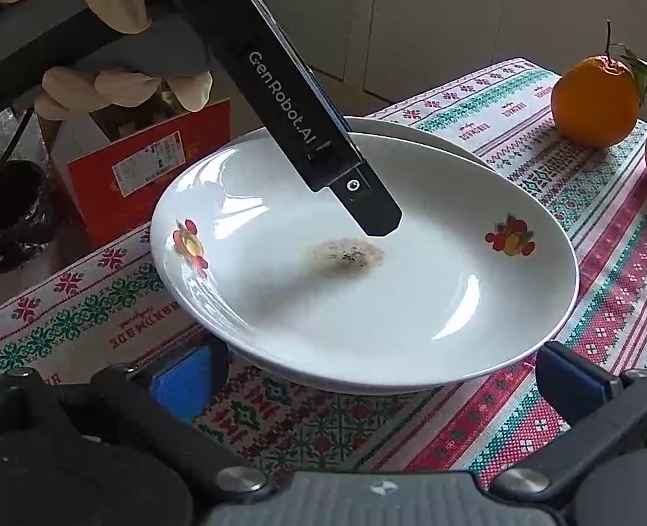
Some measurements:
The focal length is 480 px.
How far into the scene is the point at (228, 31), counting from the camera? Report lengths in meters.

roughly 0.132 meters

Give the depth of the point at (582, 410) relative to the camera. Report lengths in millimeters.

roughly 95 millimeters

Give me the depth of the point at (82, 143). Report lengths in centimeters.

roughly 79.1 centimeters

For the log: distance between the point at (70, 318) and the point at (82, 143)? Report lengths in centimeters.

roughly 69.8 centimeters

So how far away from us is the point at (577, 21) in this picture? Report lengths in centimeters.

roughly 82.7 centimeters

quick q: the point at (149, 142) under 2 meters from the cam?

yes

